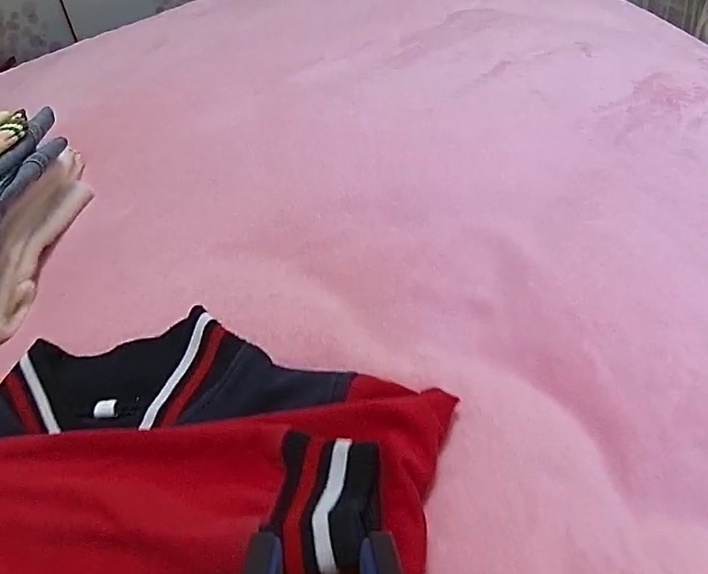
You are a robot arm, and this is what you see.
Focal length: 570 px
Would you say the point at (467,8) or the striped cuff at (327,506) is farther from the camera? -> point at (467,8)
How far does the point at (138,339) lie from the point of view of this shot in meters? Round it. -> 0.34
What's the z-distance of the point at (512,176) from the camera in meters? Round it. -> 0.42
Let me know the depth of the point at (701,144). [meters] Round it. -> 0.43
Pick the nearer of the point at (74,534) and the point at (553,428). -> point at (74,534)
